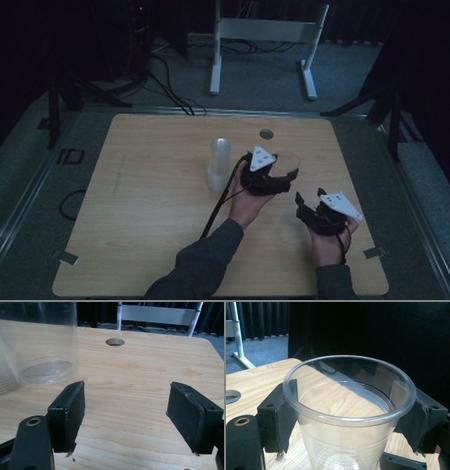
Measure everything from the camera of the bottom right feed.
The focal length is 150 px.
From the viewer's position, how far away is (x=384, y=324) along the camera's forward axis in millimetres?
1006

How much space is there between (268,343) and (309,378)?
7.183ft

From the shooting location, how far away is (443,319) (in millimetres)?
803

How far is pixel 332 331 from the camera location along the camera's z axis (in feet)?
4.271

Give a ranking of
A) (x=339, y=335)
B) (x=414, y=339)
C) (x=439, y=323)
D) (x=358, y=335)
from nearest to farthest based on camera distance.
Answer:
(x=439, y=323), (x=414, y=339), (x=358, y=335), (x=339, y=335)

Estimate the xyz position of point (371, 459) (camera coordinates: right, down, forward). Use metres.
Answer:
(0.018, 0.040, 0.084)

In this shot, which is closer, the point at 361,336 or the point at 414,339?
the point at 414,339

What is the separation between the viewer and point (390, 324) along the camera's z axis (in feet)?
3.237

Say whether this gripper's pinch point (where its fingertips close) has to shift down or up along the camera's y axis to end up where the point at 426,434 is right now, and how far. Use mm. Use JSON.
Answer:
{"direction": "down", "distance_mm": 17}

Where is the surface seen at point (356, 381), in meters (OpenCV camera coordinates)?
(0.016, -0.004, 0.137)

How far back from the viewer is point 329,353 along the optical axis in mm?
1408

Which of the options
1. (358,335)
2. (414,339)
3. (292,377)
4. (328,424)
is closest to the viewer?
(328,424)

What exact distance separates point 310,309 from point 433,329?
2.876 feet

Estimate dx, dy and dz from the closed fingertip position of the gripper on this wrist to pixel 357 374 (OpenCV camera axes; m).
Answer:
(0.012, -0.017, 0.020)

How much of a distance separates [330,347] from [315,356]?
19.3cm

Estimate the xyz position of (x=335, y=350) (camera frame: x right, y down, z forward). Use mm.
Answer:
(-24, -320, 1348)

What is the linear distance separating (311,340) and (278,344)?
88.8 centimetres

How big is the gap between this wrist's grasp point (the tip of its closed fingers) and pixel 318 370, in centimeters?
2.8

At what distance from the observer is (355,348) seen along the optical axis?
121.4 centimetres

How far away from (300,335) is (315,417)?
139.1 cm

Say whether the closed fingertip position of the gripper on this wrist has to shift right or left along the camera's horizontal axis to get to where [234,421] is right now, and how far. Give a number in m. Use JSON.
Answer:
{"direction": "left", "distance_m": 0.051}

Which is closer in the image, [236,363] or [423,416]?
[423,416]

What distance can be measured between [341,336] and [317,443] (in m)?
1.263

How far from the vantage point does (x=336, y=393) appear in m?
0.142

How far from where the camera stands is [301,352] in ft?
4.556

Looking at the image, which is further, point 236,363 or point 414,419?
point 236,363

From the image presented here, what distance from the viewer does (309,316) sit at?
1.230 metres
